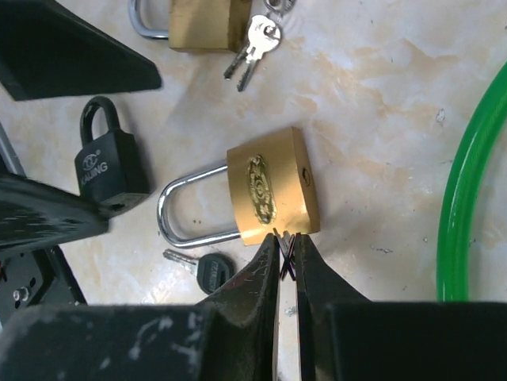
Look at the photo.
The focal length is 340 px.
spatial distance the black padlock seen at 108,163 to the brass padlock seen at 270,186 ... 4.9 inches
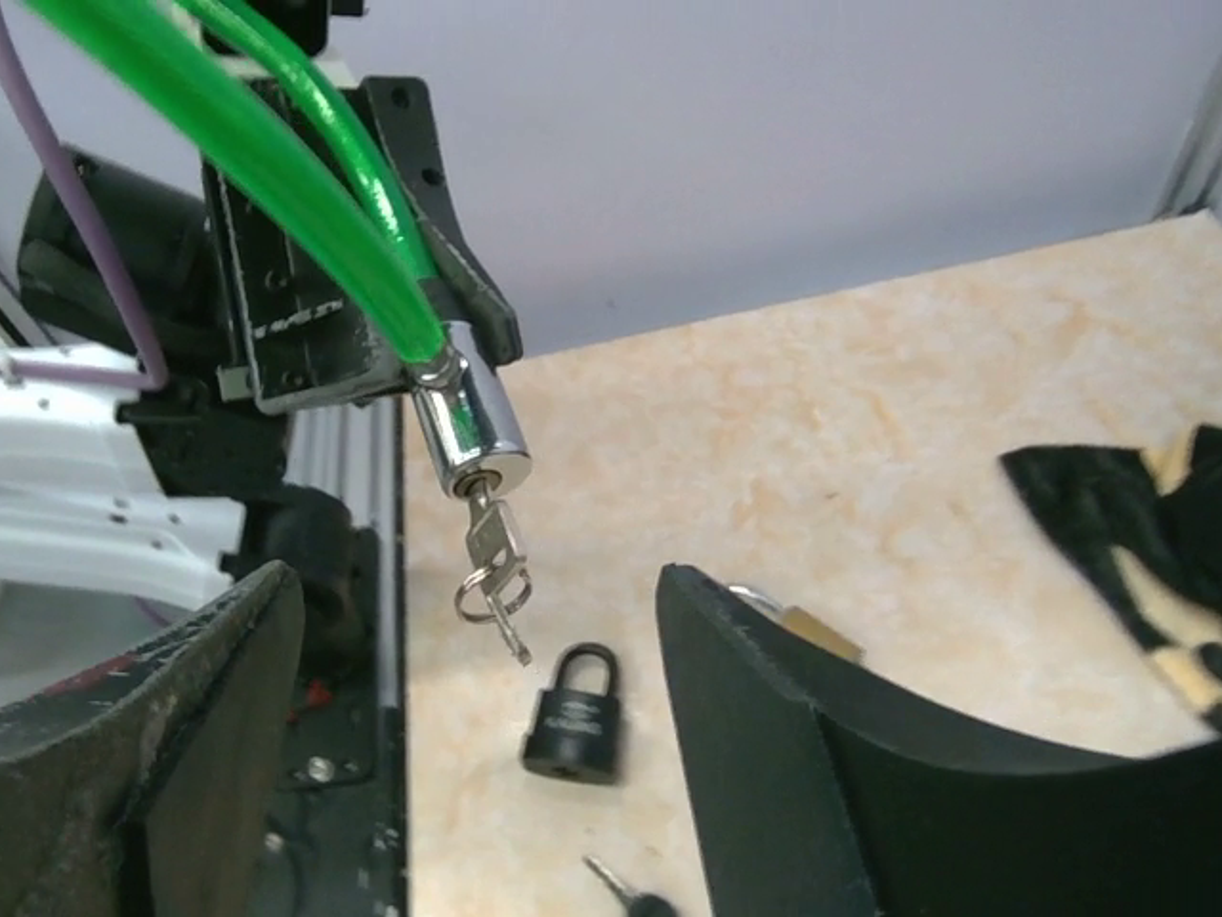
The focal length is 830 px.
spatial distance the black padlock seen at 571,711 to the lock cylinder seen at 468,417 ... 14.0 inches
